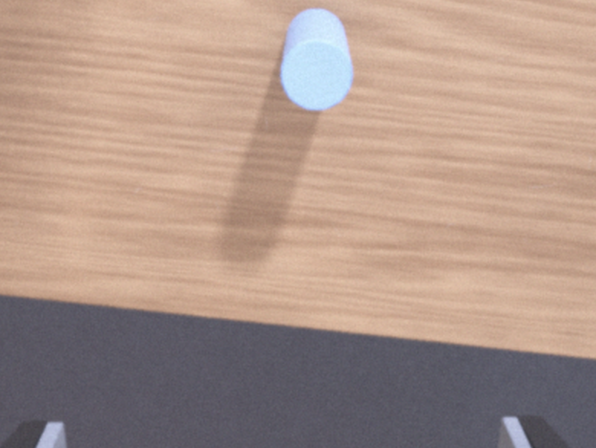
Between the cylinder at (x=317, y=61) and pixel (x=240, y=231), the one that comes first in depth is the cylinder at (x=317, y=61).
Between pixel (x=74, y=306) and pixel (x=318, y=260), the one that comes first in depth is pixel (x=318, y=260).
The picture puts pixel (x=147, y=84) at a depth of forty-three centimetres.
The picture puts pixel (x=159, y=216) at a depth of forty-six centimetres.
The distance from the camera to pixel (x=277, y=193) is forty-five centimetres.
Looking through the camera, pixel (x=436, y=265) is about forty-seven centimetres away.
